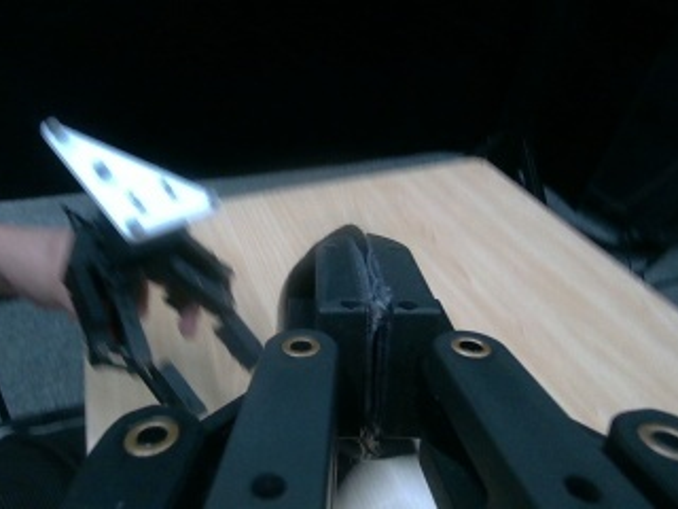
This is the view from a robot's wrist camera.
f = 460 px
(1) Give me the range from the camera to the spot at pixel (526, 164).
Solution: 191.6 centimetres
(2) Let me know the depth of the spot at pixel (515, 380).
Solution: 6.6 centimetres
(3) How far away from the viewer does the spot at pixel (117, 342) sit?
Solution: 26.7 centimetres
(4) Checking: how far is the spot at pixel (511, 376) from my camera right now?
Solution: 6.7 centimetres
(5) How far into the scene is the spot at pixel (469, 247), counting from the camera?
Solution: 58.7 centimetres
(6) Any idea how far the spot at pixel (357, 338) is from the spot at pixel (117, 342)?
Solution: 23.5 centimetres
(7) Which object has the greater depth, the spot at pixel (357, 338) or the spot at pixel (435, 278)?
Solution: the spot at pixel (435, 278)
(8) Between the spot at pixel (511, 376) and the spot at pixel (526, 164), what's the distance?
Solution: 202.8 centimetres
